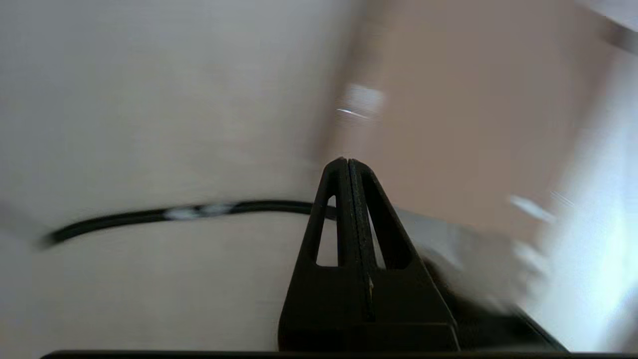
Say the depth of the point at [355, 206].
10.2 centimeters
